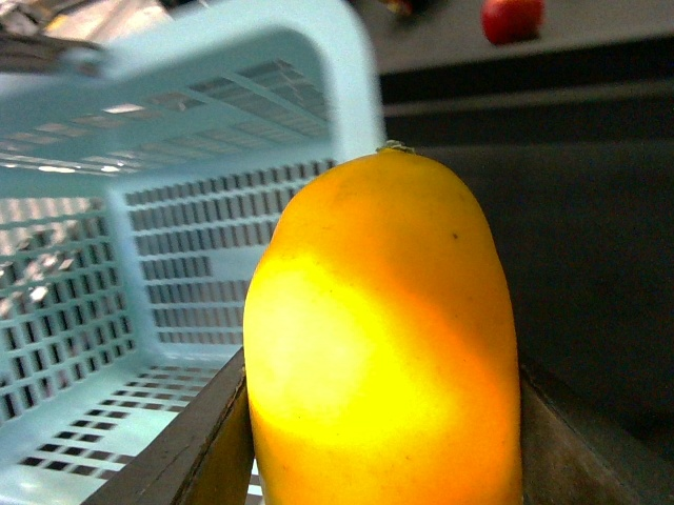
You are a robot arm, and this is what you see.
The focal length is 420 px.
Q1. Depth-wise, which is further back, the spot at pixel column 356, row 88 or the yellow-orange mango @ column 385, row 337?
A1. the spot at pixel column 356, row 88

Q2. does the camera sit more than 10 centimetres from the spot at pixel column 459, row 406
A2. no

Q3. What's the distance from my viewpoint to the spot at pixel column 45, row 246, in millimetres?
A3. 359 millimetres

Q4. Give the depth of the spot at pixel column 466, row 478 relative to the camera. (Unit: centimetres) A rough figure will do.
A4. 7 centimetres

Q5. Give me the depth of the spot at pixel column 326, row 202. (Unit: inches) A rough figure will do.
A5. 3 inches

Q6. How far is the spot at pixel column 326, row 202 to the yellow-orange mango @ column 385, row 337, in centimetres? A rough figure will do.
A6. 3 centimetres

